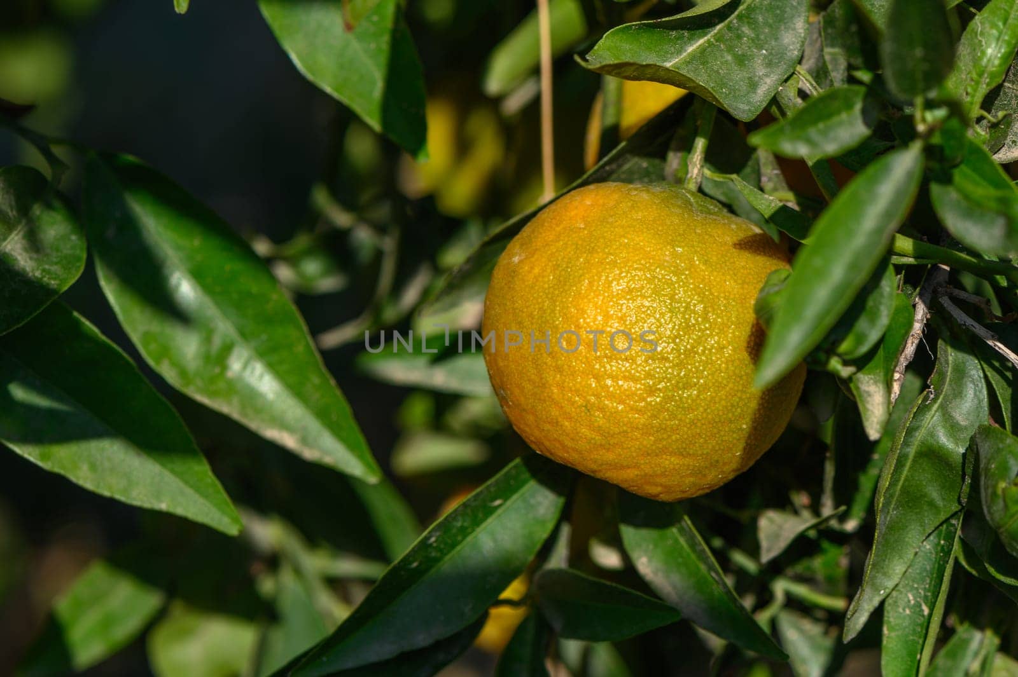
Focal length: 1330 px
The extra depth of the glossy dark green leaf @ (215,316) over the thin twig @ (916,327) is 2 inches.
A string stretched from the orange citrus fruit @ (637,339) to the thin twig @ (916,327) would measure 2 inches.
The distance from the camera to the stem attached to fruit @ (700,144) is 11 inches.
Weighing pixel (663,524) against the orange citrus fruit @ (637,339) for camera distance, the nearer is the orange citrus fruit @ (637,339).
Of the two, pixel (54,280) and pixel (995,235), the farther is pixel (54,280).
